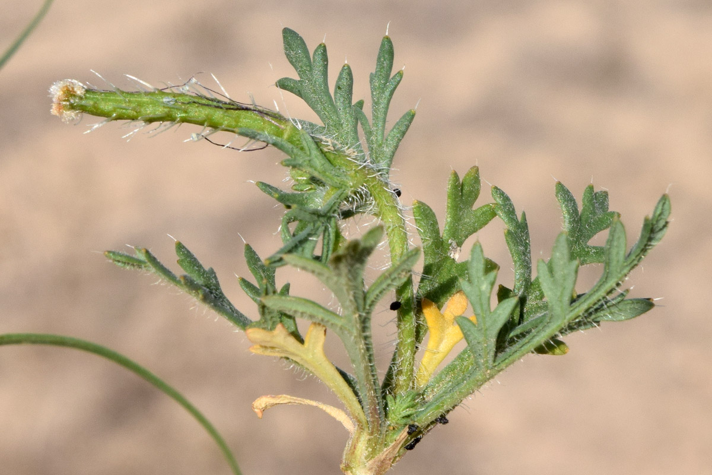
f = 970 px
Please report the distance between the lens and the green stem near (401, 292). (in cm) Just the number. 10.5
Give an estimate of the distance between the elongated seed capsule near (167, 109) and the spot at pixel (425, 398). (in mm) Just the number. 41
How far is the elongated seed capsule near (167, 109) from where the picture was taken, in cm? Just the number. 9.9
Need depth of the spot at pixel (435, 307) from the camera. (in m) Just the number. 0.107
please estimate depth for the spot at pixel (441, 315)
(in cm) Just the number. 10.8
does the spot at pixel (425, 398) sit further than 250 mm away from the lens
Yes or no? no
